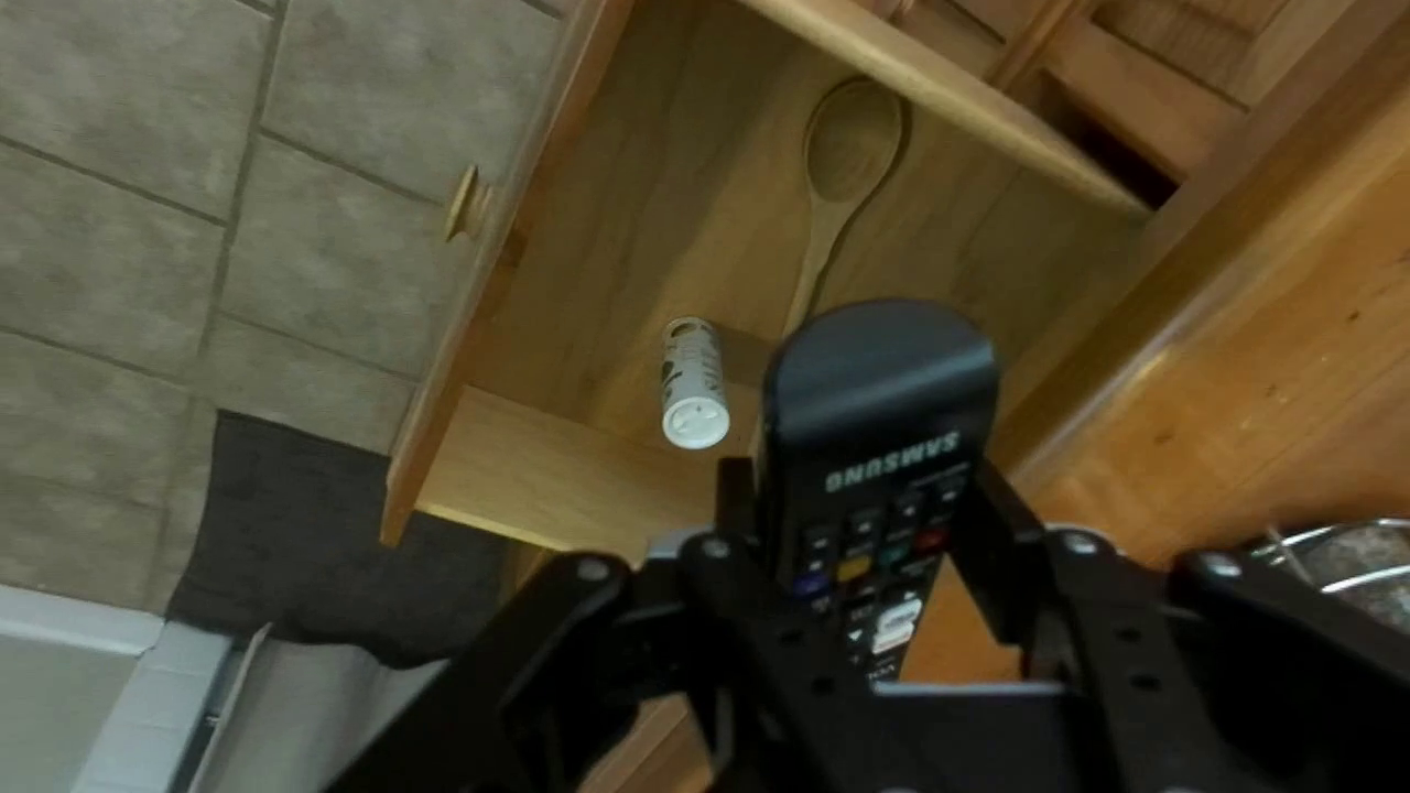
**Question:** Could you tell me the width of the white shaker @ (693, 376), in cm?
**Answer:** 4.0 cm.

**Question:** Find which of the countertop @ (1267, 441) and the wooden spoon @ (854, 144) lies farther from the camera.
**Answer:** The wooden spoon.

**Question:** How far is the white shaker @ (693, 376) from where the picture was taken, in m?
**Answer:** 0.501 m.

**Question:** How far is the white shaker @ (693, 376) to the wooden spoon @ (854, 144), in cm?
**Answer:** 16.9 cm.

